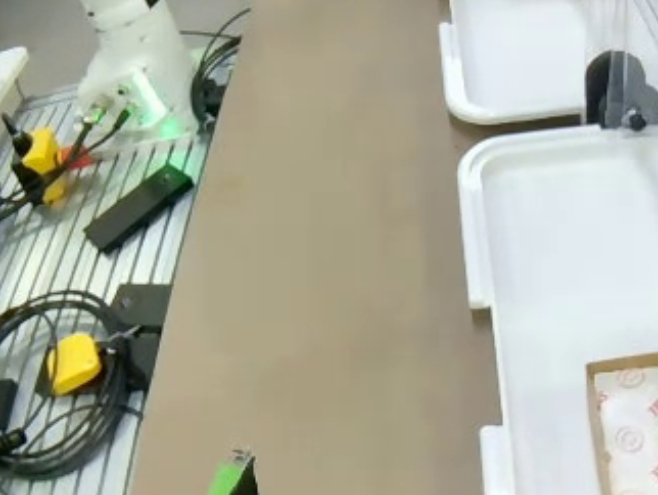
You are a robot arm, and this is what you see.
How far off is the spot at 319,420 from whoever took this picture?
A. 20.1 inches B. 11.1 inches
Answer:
A.
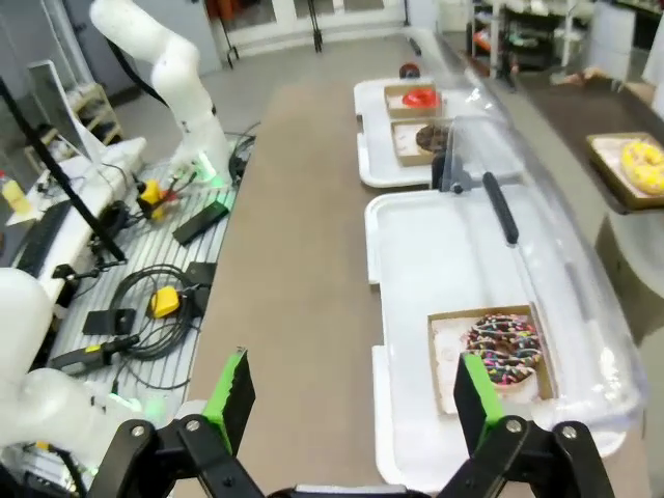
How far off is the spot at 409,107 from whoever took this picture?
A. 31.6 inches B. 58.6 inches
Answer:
A.
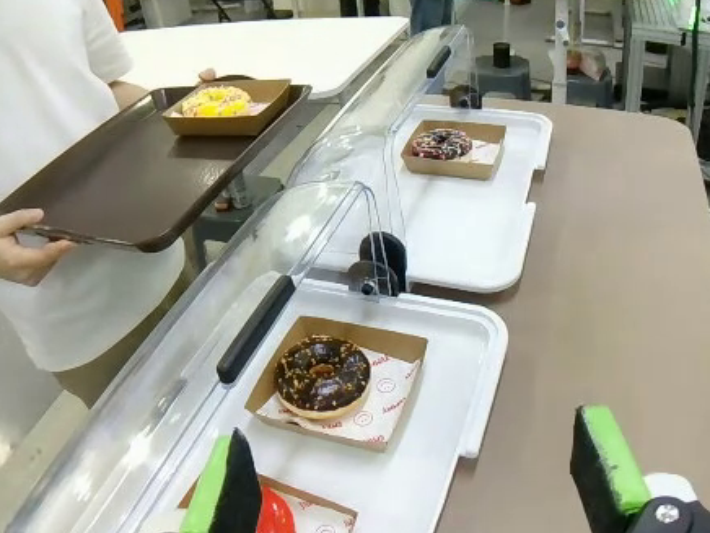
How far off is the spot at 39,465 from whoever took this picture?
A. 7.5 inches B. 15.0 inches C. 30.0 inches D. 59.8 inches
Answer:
D.
